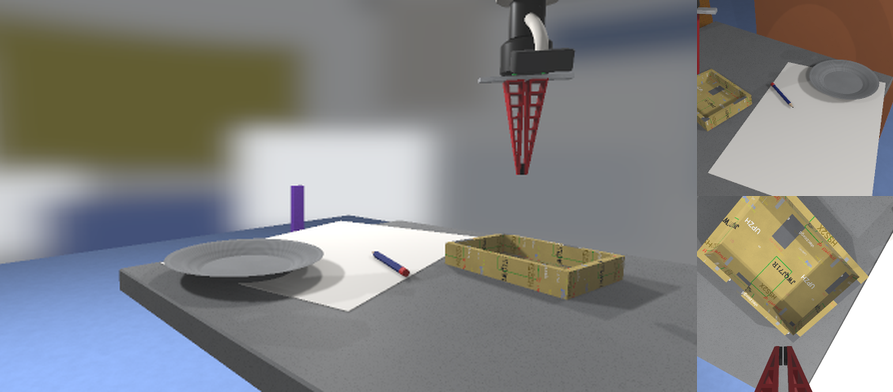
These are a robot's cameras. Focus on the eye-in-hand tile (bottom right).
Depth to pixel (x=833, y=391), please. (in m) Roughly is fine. Pixel (x=833, y=391) sits about 0.29 m away.
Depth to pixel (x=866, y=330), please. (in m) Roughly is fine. Pixel (x=866, y=330) sits about 0.26 m away.
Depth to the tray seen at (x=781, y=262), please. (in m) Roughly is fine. The tray seen at (x=781, y=262) sits about 0.23 m away.
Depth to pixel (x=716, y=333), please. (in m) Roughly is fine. Pixel (x=716, y=333) sits about 0.26 m away.
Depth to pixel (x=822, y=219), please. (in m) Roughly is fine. Pixel (x=822, y=219) sits about 0.22 m away.
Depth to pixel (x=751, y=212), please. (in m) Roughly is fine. Pixel (x=751, y=212) sits about 0.21 m away.
